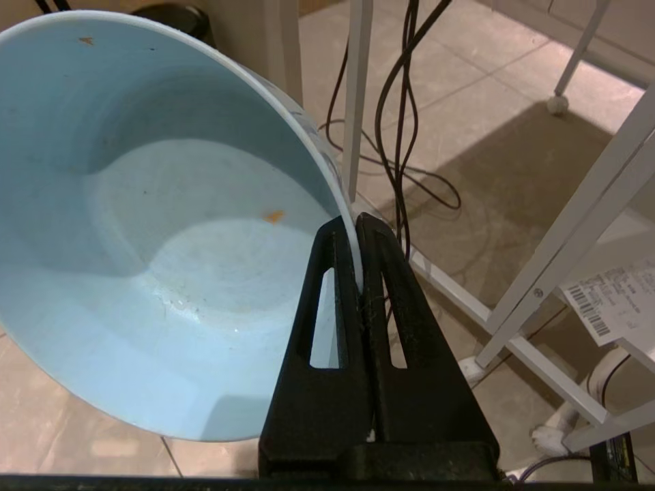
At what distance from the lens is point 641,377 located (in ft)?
2.702

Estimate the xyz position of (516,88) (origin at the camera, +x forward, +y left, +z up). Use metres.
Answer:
(1.290, -0.553, 0.460)

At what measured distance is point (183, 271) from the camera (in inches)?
7.23

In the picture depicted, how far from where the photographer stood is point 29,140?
137 mm

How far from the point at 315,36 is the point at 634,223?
46.90 inches

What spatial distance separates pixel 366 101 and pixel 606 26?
0.755m

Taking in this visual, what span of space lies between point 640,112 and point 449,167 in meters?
0.744

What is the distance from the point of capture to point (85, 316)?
0.165 m

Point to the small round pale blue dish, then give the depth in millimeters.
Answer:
[138,225], 175 millimeters

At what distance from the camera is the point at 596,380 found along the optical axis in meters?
0.808

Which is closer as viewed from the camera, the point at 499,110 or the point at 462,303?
the point at 462,303

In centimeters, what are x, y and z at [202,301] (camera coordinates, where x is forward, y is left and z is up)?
(18.7, 5.4, -2.4)

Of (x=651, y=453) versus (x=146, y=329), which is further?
(x=651, y=453)

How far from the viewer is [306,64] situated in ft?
4.552

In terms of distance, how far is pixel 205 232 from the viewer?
178mm

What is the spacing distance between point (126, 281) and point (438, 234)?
86.9cm

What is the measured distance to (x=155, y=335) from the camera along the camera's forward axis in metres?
0.177

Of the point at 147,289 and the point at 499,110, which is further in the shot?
the point at 499,110
